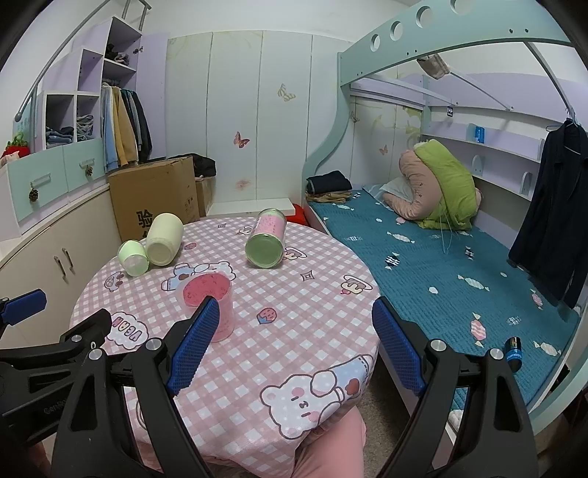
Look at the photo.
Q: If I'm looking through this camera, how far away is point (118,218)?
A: 1009 millimeters.
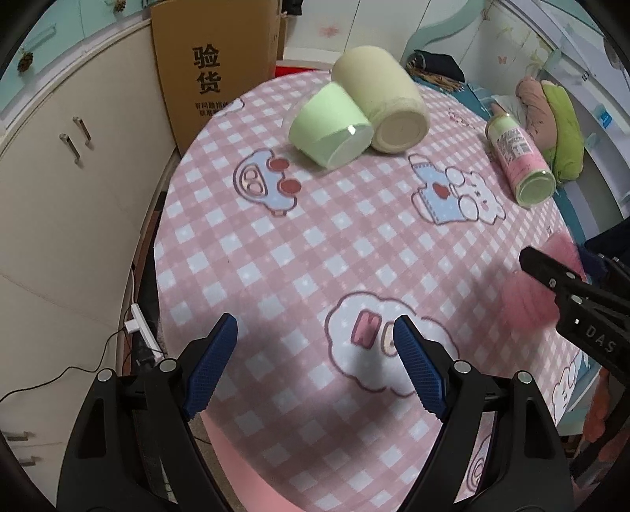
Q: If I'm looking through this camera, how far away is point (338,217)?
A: 170 millimeters.
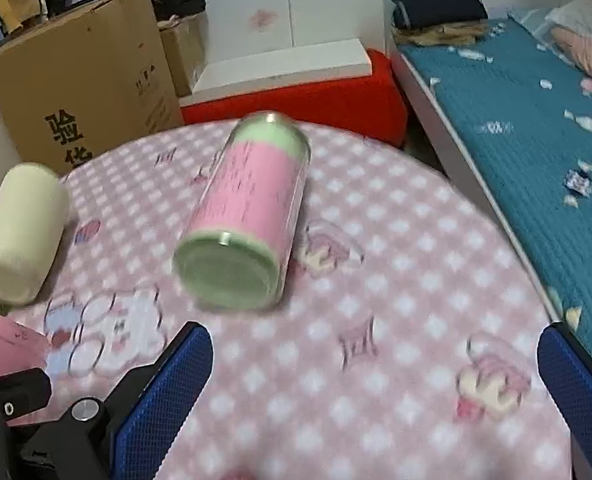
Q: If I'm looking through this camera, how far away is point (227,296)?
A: 250 millimeters.
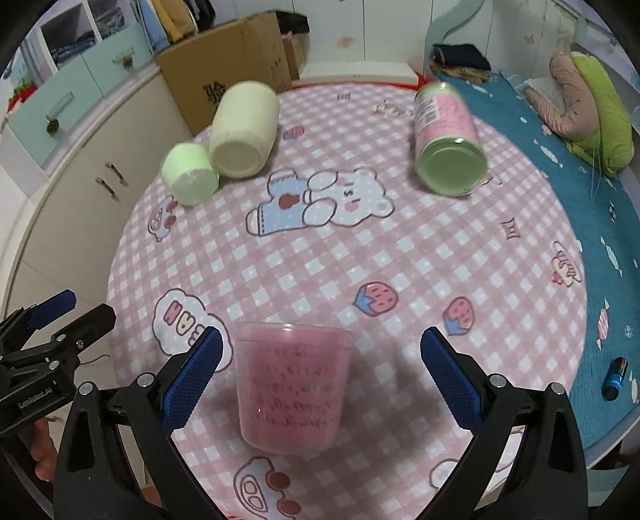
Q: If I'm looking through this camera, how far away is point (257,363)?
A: 106 millimeters.
